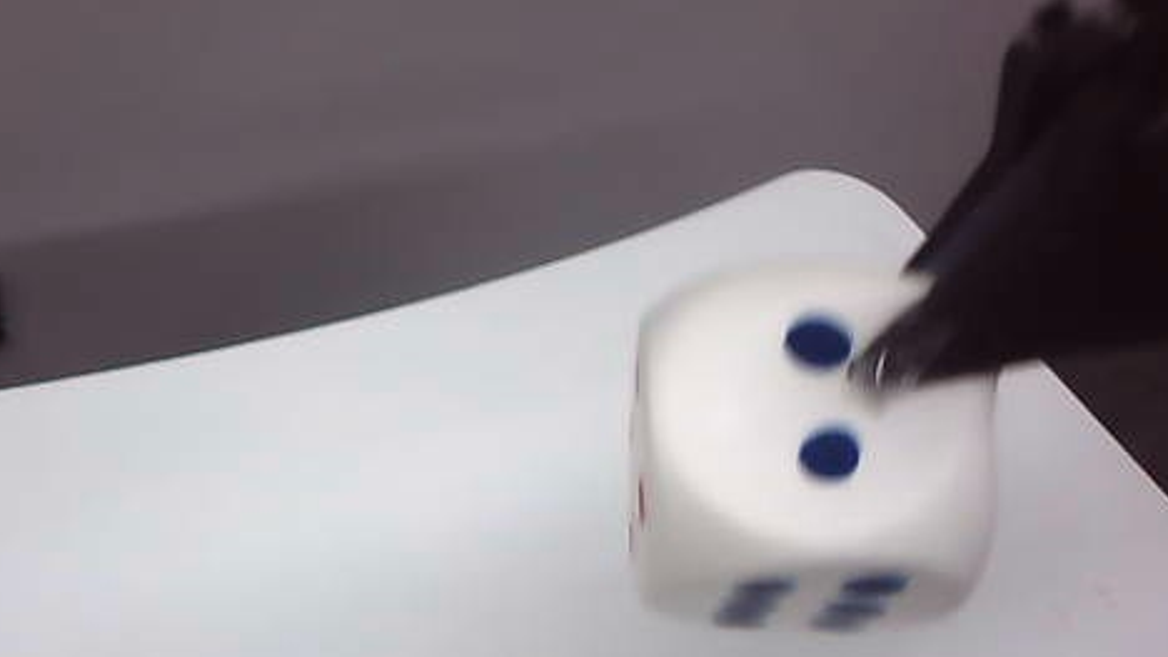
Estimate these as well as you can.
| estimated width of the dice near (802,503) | 8.3 centimeters. |
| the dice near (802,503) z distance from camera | 25.7 centimeters. |
